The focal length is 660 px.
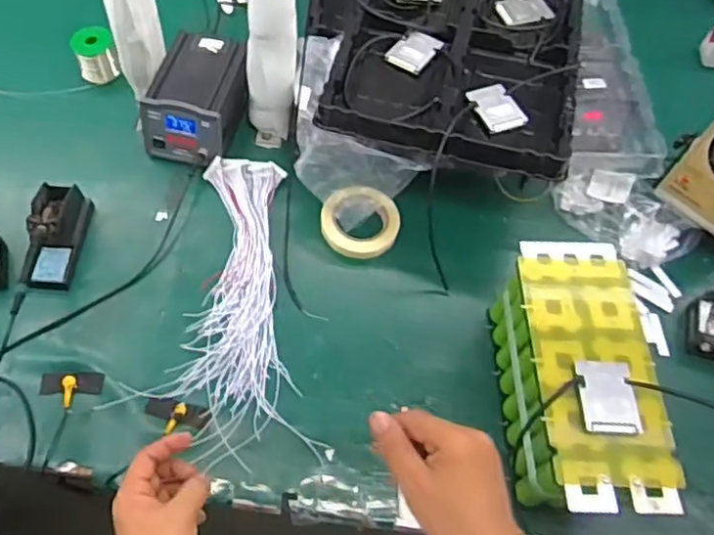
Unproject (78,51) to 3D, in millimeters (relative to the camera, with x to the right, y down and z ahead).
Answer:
(-458, -356, 1031)

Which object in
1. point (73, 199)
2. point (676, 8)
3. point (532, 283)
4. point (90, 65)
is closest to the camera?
point (532, 283)

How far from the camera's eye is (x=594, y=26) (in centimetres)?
109.7

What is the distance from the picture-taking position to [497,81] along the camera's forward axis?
3.133ft

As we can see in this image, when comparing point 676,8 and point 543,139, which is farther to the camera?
point 676,8

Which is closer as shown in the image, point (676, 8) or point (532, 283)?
point (532, 283)

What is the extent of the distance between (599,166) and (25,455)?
877 millimetres

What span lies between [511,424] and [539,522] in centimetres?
11.5

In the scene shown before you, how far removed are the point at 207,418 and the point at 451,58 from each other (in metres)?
0.614

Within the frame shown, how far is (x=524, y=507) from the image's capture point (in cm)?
81.4

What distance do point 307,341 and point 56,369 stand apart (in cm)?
33.3

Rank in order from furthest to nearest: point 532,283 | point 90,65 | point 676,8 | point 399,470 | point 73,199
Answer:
point 676,8 > point 90,65 > point 73,199 > point 532,283 > point 399,470

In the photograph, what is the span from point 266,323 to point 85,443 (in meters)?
0.270

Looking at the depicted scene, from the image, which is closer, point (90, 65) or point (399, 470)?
point (399, 470)

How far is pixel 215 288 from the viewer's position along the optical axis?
908 mm

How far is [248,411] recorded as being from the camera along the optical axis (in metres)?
0.834

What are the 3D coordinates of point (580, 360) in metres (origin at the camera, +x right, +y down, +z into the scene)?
(0.251, 0.104, 0.771)

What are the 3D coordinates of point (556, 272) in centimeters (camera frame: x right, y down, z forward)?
(24.2, 0.5, 82.6)

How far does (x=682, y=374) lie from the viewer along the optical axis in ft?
3.052

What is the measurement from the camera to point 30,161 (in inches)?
40.29

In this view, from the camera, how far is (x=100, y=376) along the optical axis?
0.839 meters

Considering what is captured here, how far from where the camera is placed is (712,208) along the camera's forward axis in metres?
0.959

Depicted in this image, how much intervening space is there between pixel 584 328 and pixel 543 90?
1.202 ft
